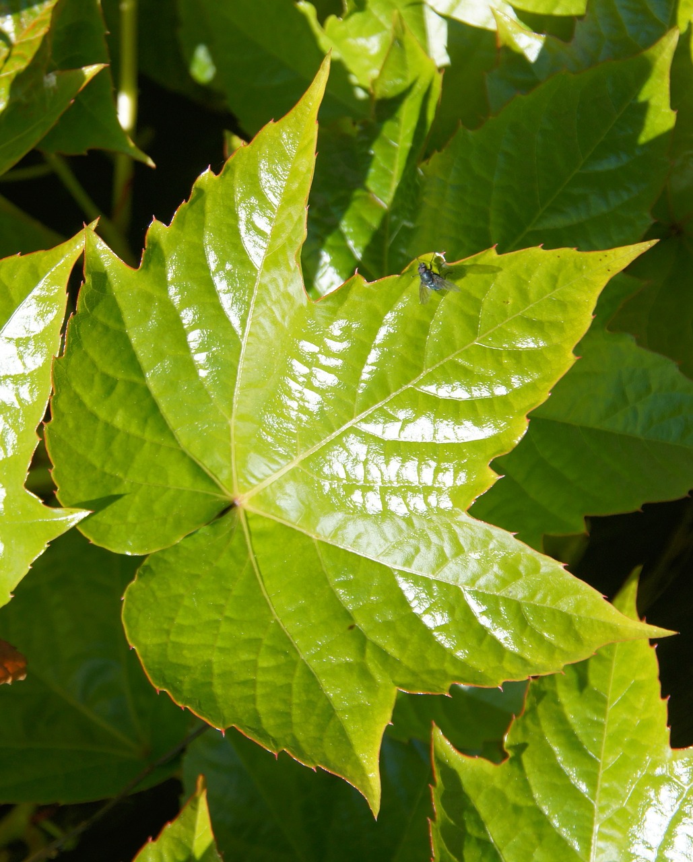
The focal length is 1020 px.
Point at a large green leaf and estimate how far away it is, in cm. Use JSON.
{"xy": [316, 462], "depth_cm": 20.6}
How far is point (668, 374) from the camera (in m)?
0.23
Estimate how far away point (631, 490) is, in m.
0.23
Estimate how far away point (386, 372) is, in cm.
19.9
